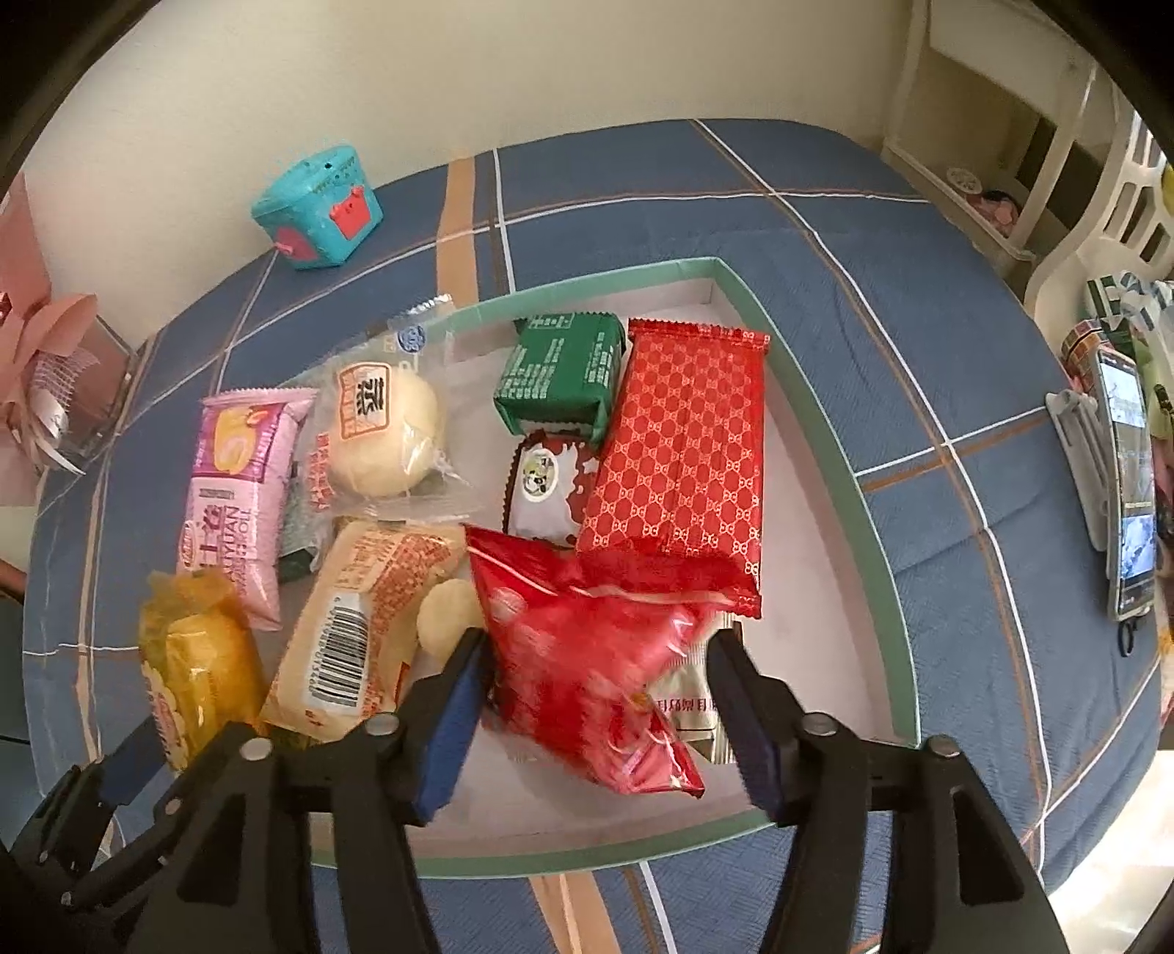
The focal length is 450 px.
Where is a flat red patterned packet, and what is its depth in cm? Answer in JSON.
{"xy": [679, 448], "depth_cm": 15.0}
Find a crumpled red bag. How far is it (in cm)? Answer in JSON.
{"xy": [595, 661], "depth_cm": 10.6}
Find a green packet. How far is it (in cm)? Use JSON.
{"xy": [562, 371], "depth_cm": 16.2}
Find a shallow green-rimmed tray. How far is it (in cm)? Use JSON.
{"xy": [830, 456], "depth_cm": 15.6}
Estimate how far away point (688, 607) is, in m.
0.113
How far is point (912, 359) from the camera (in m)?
0.196
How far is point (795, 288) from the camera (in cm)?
21.7
